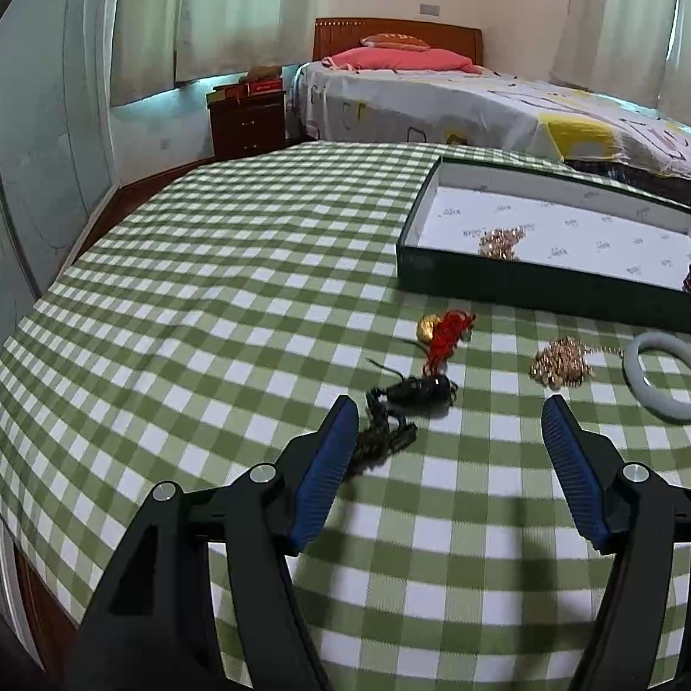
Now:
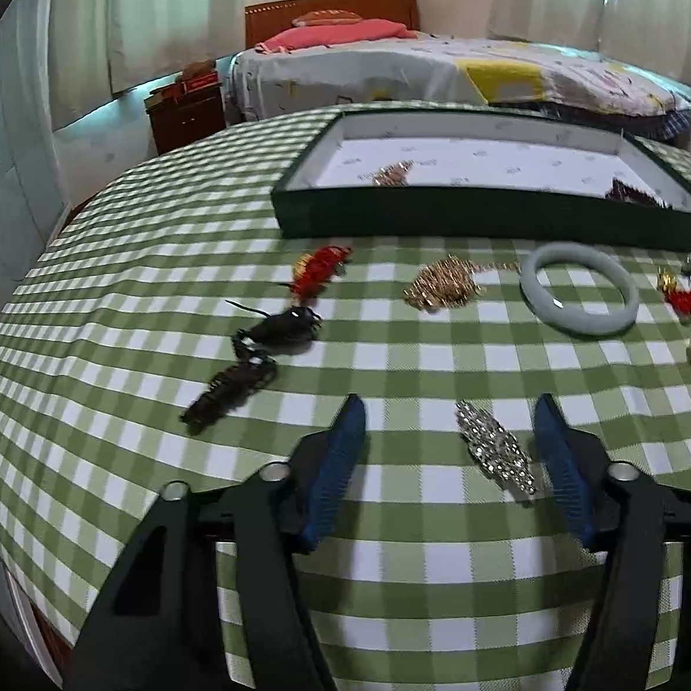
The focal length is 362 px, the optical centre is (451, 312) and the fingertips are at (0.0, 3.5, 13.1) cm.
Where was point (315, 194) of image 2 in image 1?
[440, 256]
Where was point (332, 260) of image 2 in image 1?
[460, 325]
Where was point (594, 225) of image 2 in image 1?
[677, 315]
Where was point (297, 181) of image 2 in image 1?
[412, 232]
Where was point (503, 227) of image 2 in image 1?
[605, 310]
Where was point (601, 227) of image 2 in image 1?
[683, 317]
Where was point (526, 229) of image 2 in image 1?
[624, 314]
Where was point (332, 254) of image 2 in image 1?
[459, 319]
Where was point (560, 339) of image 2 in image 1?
[655, 422]
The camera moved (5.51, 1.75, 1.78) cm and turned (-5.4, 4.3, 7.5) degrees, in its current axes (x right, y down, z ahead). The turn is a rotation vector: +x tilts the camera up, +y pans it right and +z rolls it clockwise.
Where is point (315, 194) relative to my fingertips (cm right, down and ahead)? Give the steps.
Match in image 1: (440, 256)
Lens distortion: too large to triangulate
Depth by eye: about 19.6 cm
Right of the camera: about -8.1 cm
Down from the camera: about -7.0 cm
From the fingertips = (right, down, depth) - fingertips = (-8.1, -7.0, 19.6) - (0.0, 3.5, 13.1) = (-8.1, -10.5, 6.5) cm
If I closed now, would that point be between the fingertips? no
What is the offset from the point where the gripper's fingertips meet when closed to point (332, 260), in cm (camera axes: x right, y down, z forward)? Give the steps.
Match in image 1: (460, 325)
Lens distortion: small
Corrected for the turn = (460, 325) rotated by (5.4, -4.3, -7.5) degrees = (432, 291)
Parallax in x = 432 - 332 = 100 px
Pixels from centre = 432 - 451 = -19 px
Depth = (focal length * move right - pixels from centre * move ahead) / parallax = (362 * 5.51 - (-19) * 1.78) / 100 = (1994.62 - (-33.82)) / 100 = 2028.44 / 100 = 20.3 cm
Right of the camera: about -6.9 cm
Down from the camera: about -3.1 cm
From the fingertips = (right, down, depth) - fingertips = (-6.9, -3.1, 20.3) - (0.0, 3.5, 13.1) = (-6.9, -6.6, 7.2) cm
If I closed now, would that point be between the fingertips? no
